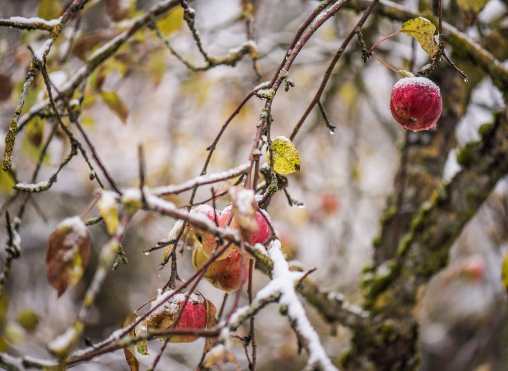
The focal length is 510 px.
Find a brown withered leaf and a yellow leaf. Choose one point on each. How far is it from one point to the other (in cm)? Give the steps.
Brown withered leaf: at (67, 254), depth ≈ 50.6 cm
Yellow leaf: at (108, 211), depth ≈ 48.1 cm
Difference across the image ≈ 6.6 cm
Depth difference = 50.6 - 48.1 = 2.5 cm
Distance = √(difference across the image² + depth difference²) = √(6.6² + 2.5²) = 7.1 cm
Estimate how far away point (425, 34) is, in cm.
63.3
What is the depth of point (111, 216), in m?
0.485
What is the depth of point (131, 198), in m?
0.457
